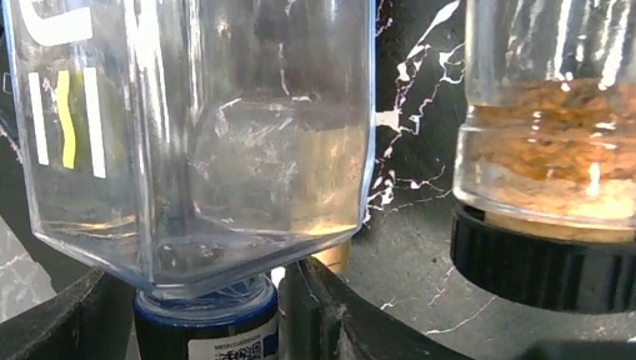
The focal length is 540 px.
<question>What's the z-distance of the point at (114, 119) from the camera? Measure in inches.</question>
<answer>Estimated at 3in.</answer>
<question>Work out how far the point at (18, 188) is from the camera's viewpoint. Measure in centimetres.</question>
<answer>34cm or so.</answer>
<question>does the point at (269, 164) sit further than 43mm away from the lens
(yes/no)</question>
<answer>Yes</answer>
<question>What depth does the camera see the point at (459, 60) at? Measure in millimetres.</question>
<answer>Roughly 232mm.</answer>
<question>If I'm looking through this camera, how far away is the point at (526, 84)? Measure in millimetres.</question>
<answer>Approximately 79mm.</answer>
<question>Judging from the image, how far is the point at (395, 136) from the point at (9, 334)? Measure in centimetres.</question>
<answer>About 19cm.</answer>
